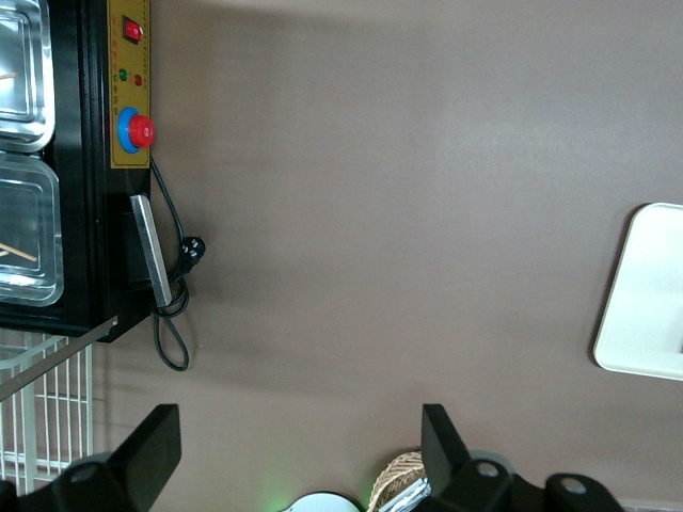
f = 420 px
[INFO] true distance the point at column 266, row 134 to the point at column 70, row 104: 22.4 centimetres
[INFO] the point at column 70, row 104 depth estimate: 44.0 centimetres
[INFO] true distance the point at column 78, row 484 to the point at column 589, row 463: 77.9 centimetres
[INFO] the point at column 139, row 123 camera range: 50.2 centimetres
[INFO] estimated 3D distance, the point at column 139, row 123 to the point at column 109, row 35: 9.4 centimetres
